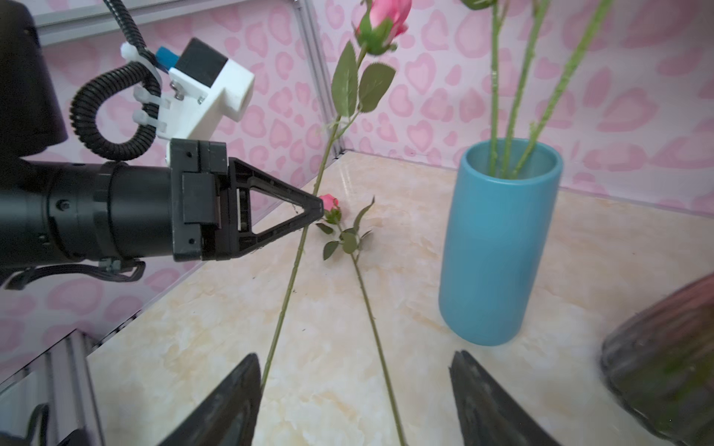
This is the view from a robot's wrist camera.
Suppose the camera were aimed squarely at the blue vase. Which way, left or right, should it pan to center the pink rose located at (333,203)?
left

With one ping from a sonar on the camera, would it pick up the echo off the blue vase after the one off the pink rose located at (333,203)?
no

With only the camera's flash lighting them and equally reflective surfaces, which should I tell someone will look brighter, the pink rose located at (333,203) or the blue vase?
the blue vase

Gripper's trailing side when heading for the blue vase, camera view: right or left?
left

